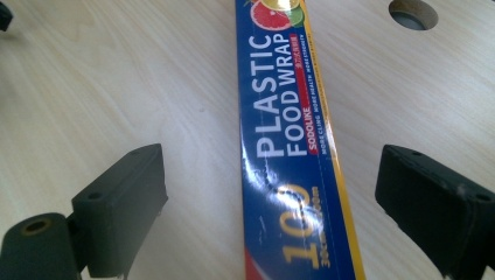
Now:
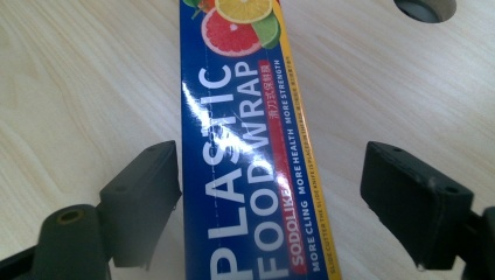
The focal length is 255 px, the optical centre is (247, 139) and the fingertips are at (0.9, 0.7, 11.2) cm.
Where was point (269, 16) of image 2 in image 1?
[296, 8]
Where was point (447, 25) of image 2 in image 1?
[431, 32]
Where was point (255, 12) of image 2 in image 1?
[287, 5]
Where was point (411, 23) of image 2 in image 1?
[402, 30]
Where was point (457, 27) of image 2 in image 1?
[438, 35]
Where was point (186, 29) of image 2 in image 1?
[239, 12]
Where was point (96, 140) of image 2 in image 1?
[158, 94]
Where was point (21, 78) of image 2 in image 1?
[103, 48]
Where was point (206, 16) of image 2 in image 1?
[253, 5]
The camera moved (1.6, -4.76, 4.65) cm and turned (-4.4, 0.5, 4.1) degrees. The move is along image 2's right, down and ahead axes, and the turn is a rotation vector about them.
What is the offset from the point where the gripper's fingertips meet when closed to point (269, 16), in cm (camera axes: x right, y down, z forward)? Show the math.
Match in image 1: (296, 8)
Lens distortion: small
Without the rotation = (296, 8) rotated by (4.4, -0.5, -4.1) degrees = (285, -21)
Parallax in y = -21 - 16 = -37 px
Pixels from centre = -21 - 139 = -160 px
Depth = (focal length * move down - pixels from centre * move ahead) / parallax = (255 * (-4.76) - (-160) * 4.65) / (-37) = (-1213.8 - (-744)) / (-37) = -469.8 / (-37) = 12.7 cm
Right of the camera = (x - centre x) * depth / focal length = (269 - 247) * 12.7 / 255 = 1.1 cm
Down from the camera = (y - centre y) * depth / focal length = (16 - 139) * 12.7 / 255 = -6.1 cm
From the fingertips = (right, down, depth) - fingertips = (1.1, -6.1, 12.7) - (0.9, 0.7, 11.2) = (0.2, -6.8, 1.5) cm
Would closing now pinch that exact spot? no
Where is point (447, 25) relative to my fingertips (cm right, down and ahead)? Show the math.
Match in image 1: (431, 32)
Lens distortion: small
Without the rotation = (431, 32) rotated by (4.4, -0.5, -4.1) degrees = (426, -5)
Parallax in y = -5 - 25 = -30 px
Pixels from centre = -5 - 139 = -144 px
Depth = (focal length * move down - pixels from centre * move ahead) / parallax = (255 * (-4.76) - (-144) * 4.65) / (-30) = (-1213.8 - (-669.6)) / (-30) = -544.2 / (-30) = 18.1 cm
Right of the camera ≈ 14.4 cm
Down from the camera ≈ -8.2 cm
From the fingertips = (right, down, depth) - fingertips = (14.4, -8.2, 18.1) - (0.9, 0.7, 11.2) = (13.5, -8.9, 6.9) cm
Would closing now pinch that exact spot? no
